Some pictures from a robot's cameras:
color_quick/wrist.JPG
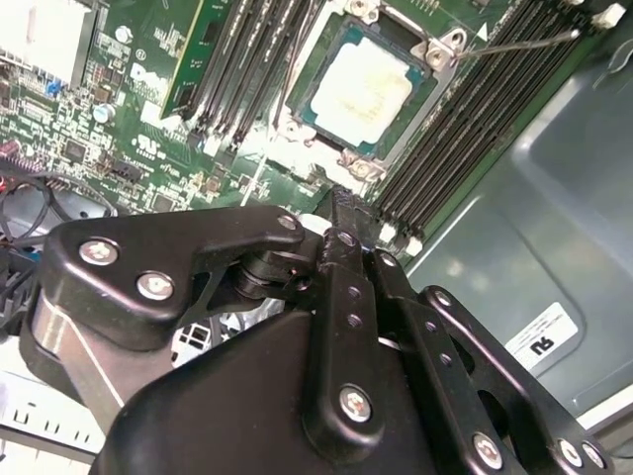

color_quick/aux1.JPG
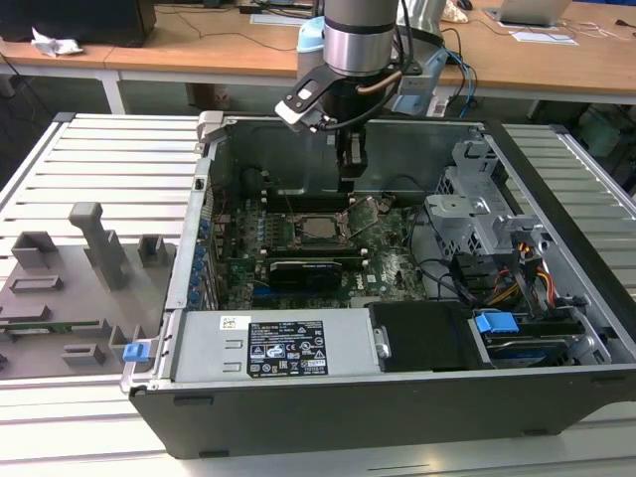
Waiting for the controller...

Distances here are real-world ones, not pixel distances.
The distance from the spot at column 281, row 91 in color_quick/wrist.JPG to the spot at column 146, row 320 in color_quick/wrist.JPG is 17.3 centimeters.
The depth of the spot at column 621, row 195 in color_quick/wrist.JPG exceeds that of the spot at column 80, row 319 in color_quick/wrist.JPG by 8.6 centimeters.
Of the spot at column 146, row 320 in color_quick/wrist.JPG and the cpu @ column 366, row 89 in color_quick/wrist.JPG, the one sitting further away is the cpu @ column 366, row 89 in color_quick/wrist.JPG.
